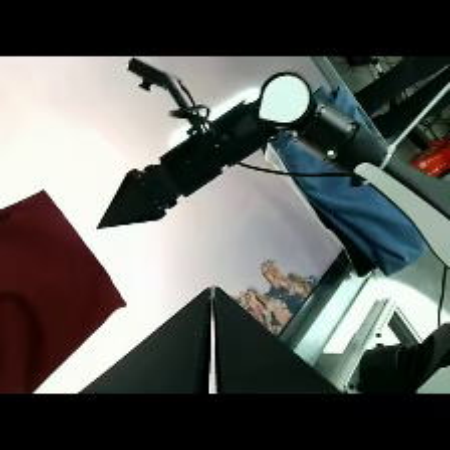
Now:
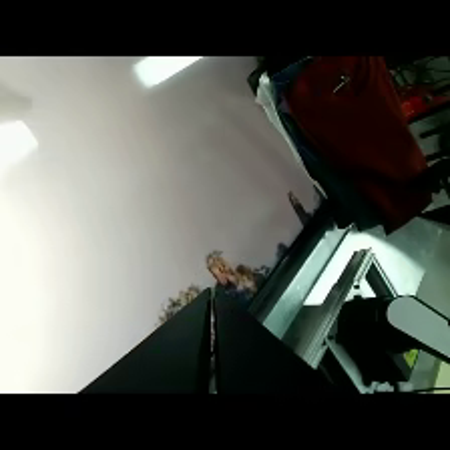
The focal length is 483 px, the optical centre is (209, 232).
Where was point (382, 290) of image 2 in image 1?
[406, 336]
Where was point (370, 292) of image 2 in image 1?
[394, 338]
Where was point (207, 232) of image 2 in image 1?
[221, 281]
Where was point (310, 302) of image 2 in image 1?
[330, 350]
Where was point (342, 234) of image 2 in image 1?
[362, 281]
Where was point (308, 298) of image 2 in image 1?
[328, 344]
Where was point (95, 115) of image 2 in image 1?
[113, 178]
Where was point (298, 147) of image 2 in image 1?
[309, 200]
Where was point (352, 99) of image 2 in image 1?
hidden
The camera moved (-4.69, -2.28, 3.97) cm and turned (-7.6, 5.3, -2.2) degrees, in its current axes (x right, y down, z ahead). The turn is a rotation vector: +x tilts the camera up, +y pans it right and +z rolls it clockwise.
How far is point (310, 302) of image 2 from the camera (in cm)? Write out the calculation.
Match in image 1: (330, 350)
Lens distortion: small
Without the rotation = (330, 350) rotated by (7.6, -5.3, 2.2) degrees = (278, 286)
Parallax in x = 278 - 310 = -32 px
Pixels from centre = 278 - 209 = 69 px
Depth = (focal length * move right - pixels from centre * move ahead) / parallax = (483 * (-4.69) - 69 * 3.97) / (-32) = (-2265.27 - 273.93) / (-32) = -2539.2 / (-32) = 79.3 cm
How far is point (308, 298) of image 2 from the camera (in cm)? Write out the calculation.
Match in image 1: (328, 344)
Lens distortion: small
Without the rotation = (328, 344) rotated by (7.6, -5.3, 2.2) degrees = (276, 280)
Parallax in x = 276 - 308 = -32 px
Pixels from centre = 276 - 209 = 67 px
Depth = (focal length * move right - pixels from centre * move ahead) / parallax = (483 * (-4.69) - 67 * 3.97) / (-32) = (-2265.27 - 265.99) / (-32) = -2531.26 / (-32) = 79.1 cm
